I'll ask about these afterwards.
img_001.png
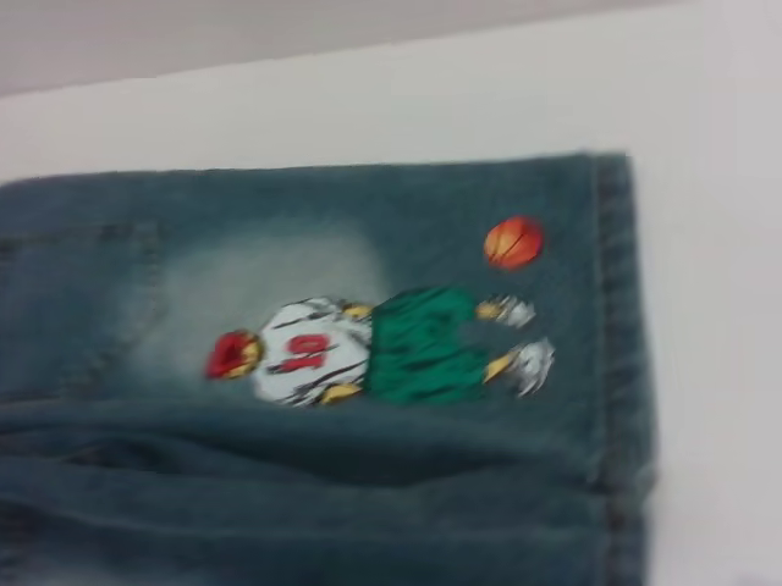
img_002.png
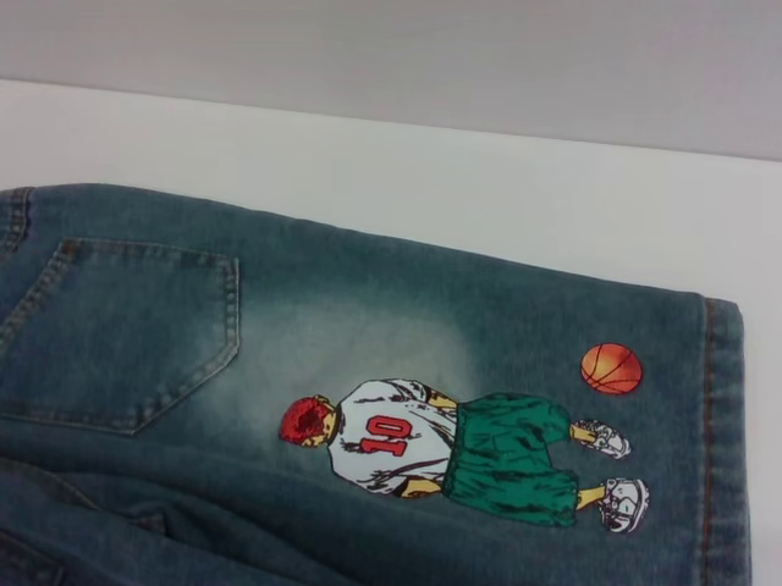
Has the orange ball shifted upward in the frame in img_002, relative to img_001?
No.

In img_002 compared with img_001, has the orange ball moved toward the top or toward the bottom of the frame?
Toward the bottom.

